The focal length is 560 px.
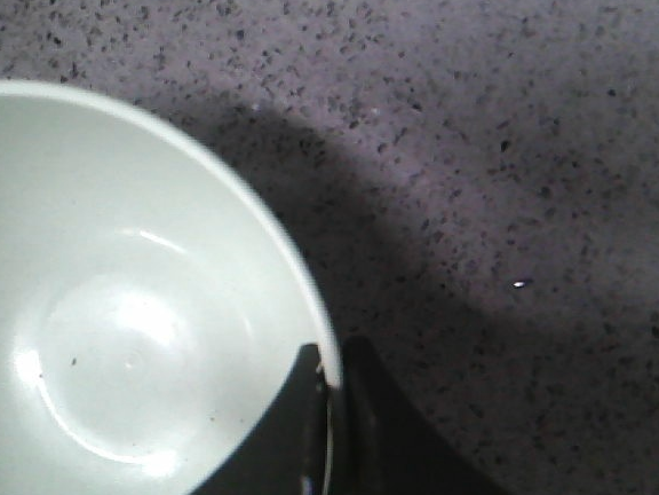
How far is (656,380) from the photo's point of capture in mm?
145

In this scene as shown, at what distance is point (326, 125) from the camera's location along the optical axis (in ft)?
0.523

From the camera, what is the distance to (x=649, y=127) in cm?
14.5

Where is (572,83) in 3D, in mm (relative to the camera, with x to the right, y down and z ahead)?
(64, -43, 148)

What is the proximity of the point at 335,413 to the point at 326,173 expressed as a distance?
0.077 metres

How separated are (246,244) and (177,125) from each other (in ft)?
0.182

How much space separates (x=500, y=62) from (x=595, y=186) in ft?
0.135

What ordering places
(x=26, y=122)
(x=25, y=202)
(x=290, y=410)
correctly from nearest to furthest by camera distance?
(x=290, y=410), (x=26, y=122), (x=25, y=202)

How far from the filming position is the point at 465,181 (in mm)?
153

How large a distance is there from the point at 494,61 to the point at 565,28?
20mm

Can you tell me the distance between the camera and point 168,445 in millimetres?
157

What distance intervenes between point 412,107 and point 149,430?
4.53 inches

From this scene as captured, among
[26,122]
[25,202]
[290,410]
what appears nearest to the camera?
[290,410]

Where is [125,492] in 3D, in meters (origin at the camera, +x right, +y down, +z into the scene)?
(-0.055, 0.066, 0.156)

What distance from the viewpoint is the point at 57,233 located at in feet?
0.490

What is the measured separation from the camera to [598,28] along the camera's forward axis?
0.147 metres

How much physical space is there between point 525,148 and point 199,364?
0.106 meters

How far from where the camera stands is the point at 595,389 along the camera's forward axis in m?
0.147

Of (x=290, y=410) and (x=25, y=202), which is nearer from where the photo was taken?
(x=290, y=410)

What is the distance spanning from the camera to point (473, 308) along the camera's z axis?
15.2 cm

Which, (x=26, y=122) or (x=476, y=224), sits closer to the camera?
(x=26, y=122)

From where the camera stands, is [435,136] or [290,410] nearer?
[290,410]

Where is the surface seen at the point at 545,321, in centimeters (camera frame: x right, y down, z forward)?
(5.7, 1.9, 14.9)
